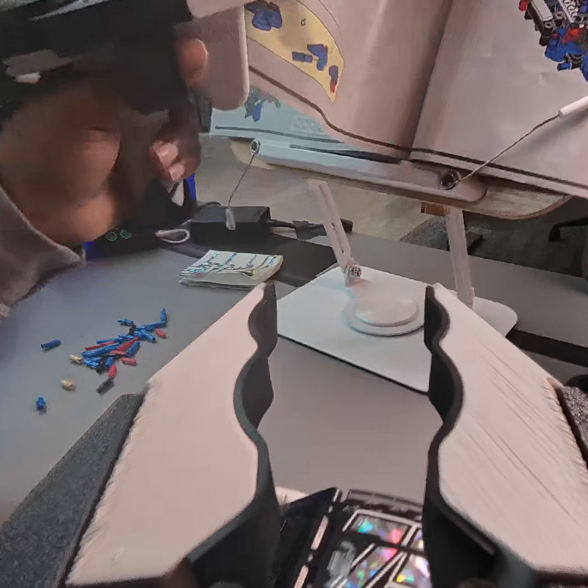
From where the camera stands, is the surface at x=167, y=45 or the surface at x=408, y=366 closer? The surface at x=167, y=45.
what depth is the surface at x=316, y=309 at 496 millimetres.
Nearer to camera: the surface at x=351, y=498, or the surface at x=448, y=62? The surface at x=351, y=498.
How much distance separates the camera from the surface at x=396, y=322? 442 millimetres.
